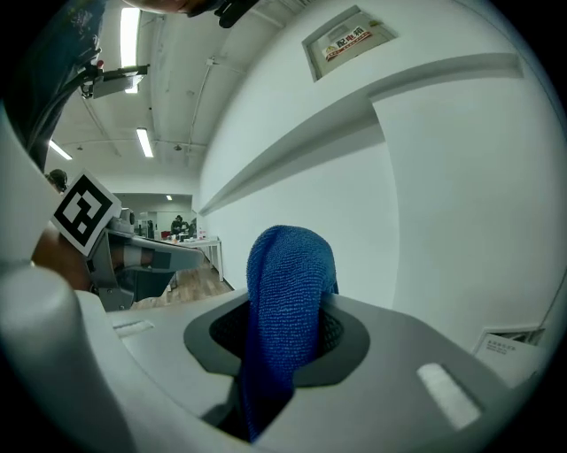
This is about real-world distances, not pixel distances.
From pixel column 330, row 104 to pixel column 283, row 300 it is 25.3 in.
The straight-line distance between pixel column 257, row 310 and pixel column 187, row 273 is 127.9 in.
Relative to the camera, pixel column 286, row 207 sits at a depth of 34.3 in.
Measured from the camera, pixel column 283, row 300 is 2.9 in away.
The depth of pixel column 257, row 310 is 3.0 in.
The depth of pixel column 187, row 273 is 94.5 in.
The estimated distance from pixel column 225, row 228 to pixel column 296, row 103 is 71.5 in.
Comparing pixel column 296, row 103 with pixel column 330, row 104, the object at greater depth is pixel column 296, row 103.
